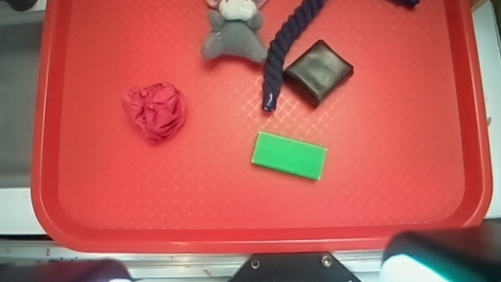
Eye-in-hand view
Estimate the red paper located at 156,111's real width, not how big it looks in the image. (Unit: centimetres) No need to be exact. Best guess: 5 cm.
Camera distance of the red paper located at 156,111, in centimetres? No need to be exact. About 26 cm.
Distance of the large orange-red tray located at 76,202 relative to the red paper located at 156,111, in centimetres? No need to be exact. Roughly 11 cm.
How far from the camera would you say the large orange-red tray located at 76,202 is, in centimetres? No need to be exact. The depth is 28 cm.
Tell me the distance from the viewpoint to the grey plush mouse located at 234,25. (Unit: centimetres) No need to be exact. About 26 cm from the camera.
